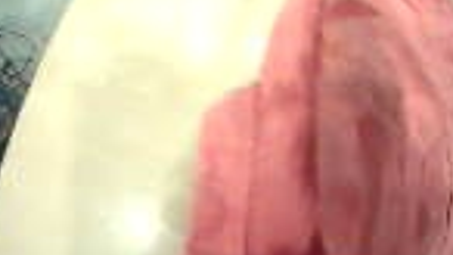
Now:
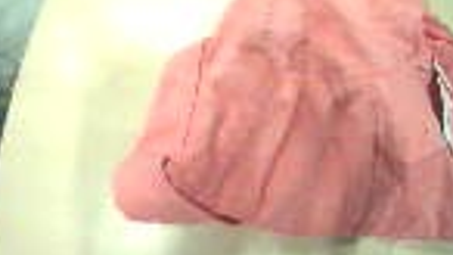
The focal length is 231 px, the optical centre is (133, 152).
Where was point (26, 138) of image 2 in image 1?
[40, 144]
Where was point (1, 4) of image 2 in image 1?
out of view
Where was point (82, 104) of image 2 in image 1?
[122, 114]
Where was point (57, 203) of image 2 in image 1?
[73, 237]
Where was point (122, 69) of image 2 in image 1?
[183, 78]
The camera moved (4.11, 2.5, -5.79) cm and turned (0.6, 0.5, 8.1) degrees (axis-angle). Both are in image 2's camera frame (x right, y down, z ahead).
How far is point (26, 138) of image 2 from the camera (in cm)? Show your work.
Same point in image 1: (40, 144)
Lens distortion: too large to triangulate
Depth by eye ≈ 27.8 cm
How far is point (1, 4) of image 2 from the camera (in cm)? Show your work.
Same point in image 1: out of view, so can't triangulate
Depth by eye ≈ 180.3 cm
